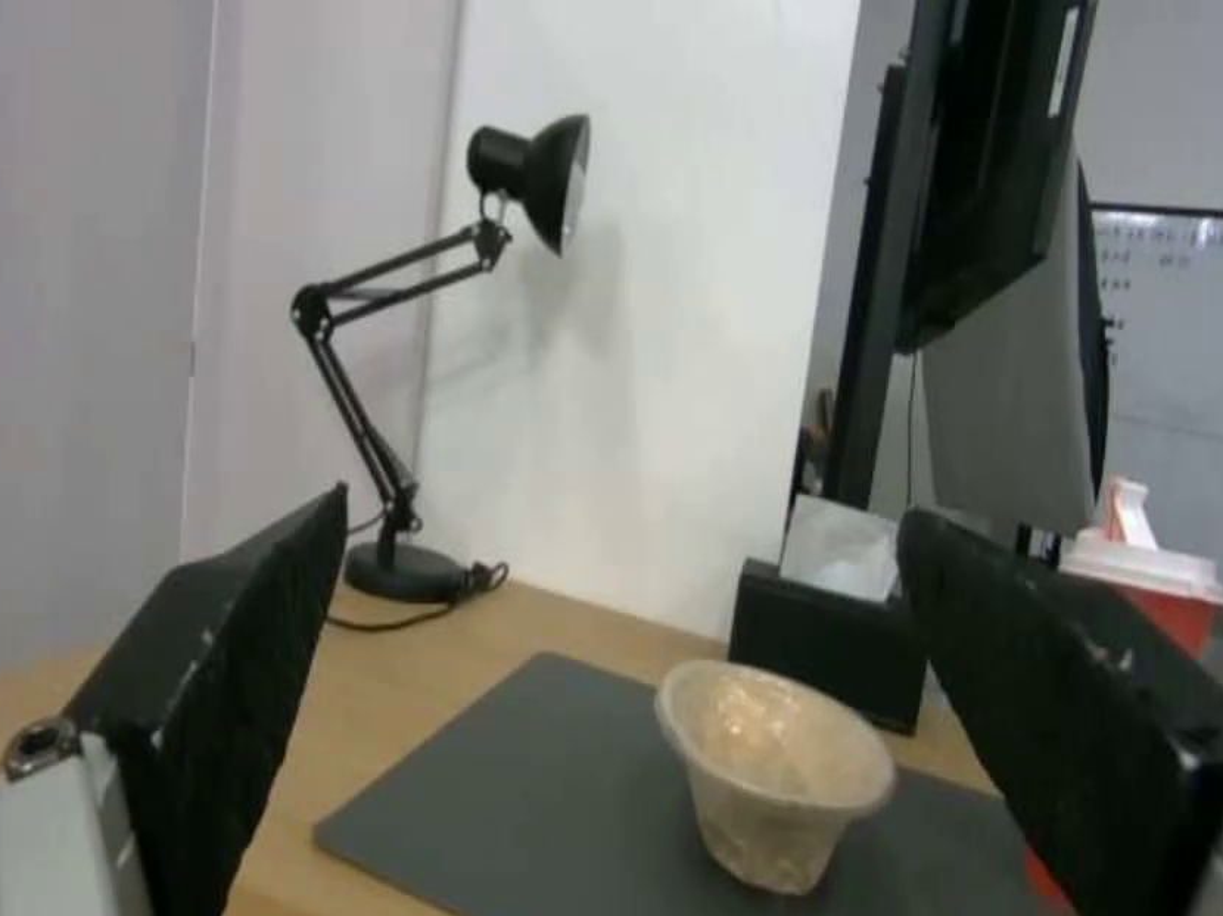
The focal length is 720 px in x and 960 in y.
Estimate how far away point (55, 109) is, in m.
0.892
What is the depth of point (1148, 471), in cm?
242.5
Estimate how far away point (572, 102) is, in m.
0.987
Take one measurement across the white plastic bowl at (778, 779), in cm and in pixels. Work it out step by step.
Physical span ≈ 14.0 cm
Edges: (663, 684), (842, 833)
Span in the image = √((842 − 663)² + (833 − 684)²) = 233 px
